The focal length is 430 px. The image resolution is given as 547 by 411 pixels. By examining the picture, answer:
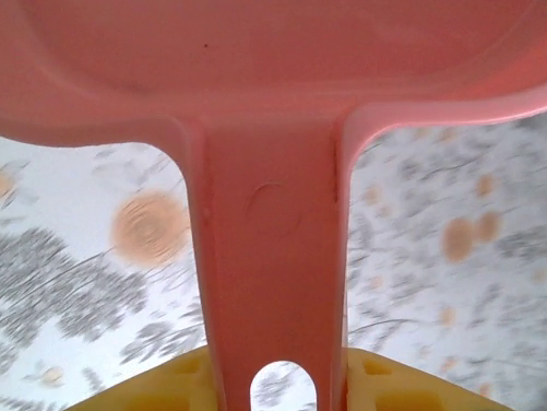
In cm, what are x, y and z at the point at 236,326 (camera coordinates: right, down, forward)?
(-0.6, 2.0, 7.1)

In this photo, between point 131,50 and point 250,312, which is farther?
point 131,50

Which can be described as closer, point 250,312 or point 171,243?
point 250,312

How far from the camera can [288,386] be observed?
0.296 m

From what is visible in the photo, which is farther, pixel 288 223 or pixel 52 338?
pixel 52 338

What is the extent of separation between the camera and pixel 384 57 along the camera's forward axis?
0.091m

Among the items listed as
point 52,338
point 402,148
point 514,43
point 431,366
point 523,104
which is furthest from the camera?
point 431,366

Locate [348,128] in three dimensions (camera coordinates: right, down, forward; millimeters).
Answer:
(11, -11, 63)

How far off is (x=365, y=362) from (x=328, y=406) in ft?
0.040

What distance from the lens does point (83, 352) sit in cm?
22.9

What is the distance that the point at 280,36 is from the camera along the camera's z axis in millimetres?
91

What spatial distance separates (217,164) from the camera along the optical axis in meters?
0.065

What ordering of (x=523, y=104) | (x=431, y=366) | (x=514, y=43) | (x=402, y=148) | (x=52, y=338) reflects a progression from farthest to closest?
(x=431, y=366) → (x=402, y=148) → (x=52, y=338) → (x=514, y=43) → (x=523, y=104)

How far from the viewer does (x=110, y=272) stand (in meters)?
0.233

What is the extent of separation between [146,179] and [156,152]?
16 mm

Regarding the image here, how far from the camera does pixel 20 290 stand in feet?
0.697

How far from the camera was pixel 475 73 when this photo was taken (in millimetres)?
84

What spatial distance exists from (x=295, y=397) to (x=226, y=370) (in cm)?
25.3

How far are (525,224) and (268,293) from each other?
420 mm

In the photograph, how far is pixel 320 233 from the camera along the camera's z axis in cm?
6.7

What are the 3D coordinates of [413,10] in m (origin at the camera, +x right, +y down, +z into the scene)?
(0.029, -0.041, 0.090)
